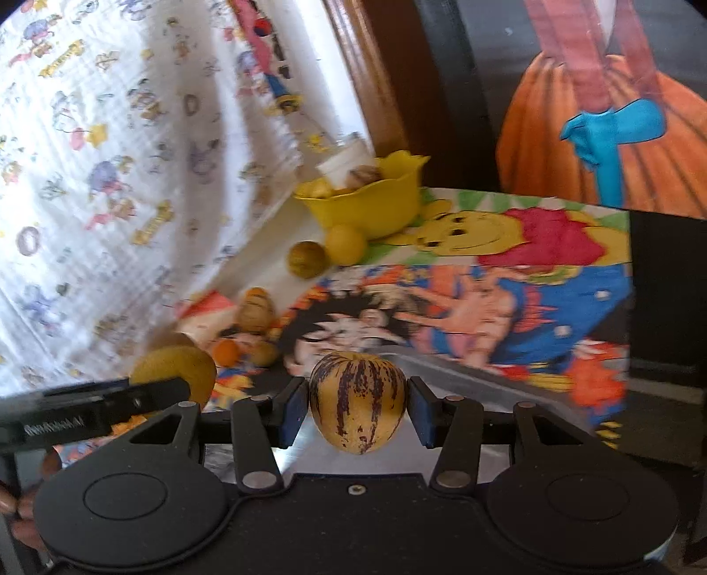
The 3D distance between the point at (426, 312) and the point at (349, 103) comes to 0.458 meters.
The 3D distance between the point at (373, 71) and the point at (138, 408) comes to 0.592 meters.
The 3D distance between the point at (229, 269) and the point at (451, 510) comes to 0.481 meters.
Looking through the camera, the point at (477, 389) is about 0.227 meters away.
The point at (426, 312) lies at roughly 0.328 meters from the camera.
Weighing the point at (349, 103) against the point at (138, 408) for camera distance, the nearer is the point at (138, 408).
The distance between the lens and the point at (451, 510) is 0.048 meters.
